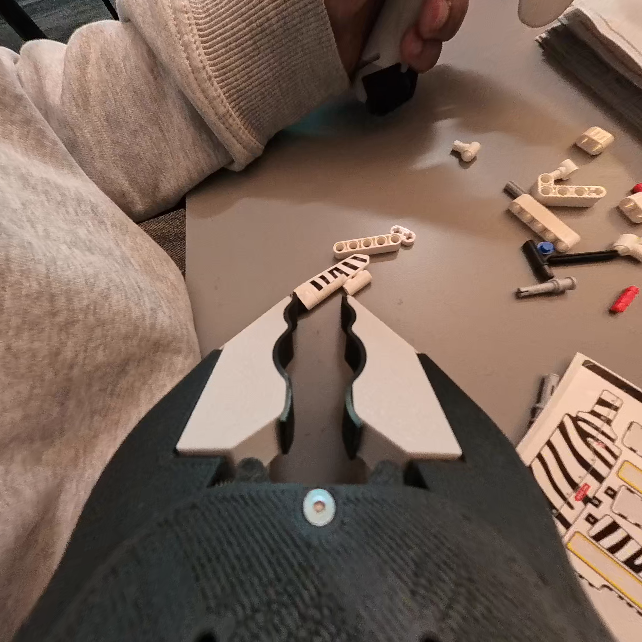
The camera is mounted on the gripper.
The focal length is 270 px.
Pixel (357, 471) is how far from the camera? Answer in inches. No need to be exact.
approx. 5 inches
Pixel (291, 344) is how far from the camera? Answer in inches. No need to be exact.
approx. 4 inches
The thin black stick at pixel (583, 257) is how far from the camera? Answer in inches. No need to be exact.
approx. 5 inches
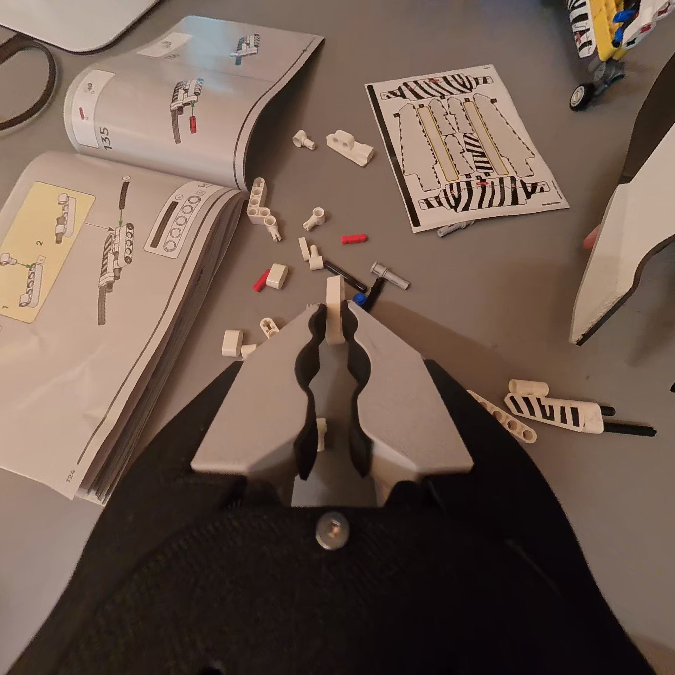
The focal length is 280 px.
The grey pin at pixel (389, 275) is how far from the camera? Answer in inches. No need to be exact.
approx. 7 inches
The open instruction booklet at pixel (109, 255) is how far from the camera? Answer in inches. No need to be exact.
approx. 6 inches
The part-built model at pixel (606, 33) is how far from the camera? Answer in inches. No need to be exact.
approx. 7 inches
